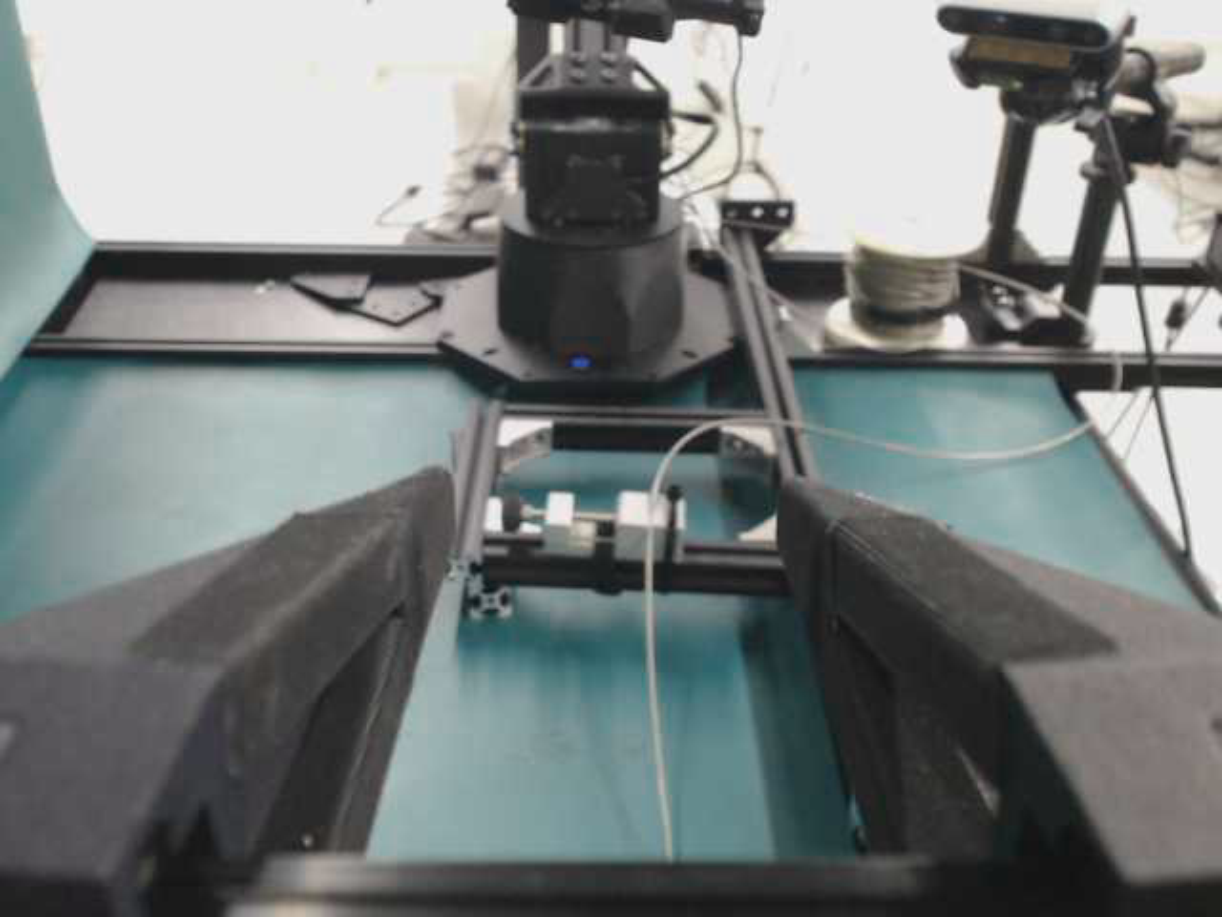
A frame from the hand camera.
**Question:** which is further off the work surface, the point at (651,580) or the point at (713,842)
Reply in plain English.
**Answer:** The point at (651,580) is higher.

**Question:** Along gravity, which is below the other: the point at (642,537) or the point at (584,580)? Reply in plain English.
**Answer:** It's the point at (584,580).

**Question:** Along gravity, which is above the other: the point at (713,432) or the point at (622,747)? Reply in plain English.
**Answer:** The point at (713,432) is higher.

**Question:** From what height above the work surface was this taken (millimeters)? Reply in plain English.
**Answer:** It's 376 mm up.

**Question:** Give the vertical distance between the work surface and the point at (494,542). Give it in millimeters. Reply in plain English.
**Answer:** It's 31 mm up.

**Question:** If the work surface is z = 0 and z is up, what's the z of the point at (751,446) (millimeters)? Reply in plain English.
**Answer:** It's 25 mm up.

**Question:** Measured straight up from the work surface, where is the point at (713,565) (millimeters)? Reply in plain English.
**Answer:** It's 29 mm up.

